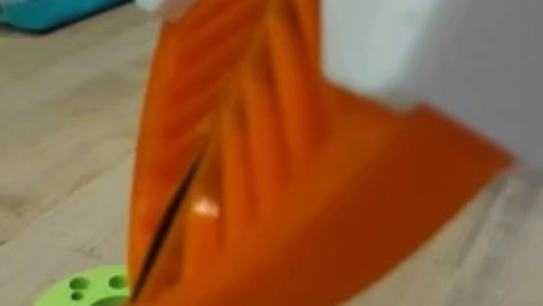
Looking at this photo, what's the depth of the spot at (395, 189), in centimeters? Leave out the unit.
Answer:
7.2
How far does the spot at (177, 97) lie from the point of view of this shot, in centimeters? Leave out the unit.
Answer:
11.5
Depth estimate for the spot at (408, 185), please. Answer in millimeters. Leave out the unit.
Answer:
72
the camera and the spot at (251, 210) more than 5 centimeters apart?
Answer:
Yep.
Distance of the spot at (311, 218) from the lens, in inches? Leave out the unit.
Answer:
3.0
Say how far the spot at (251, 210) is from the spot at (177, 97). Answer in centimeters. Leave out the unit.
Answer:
3.6
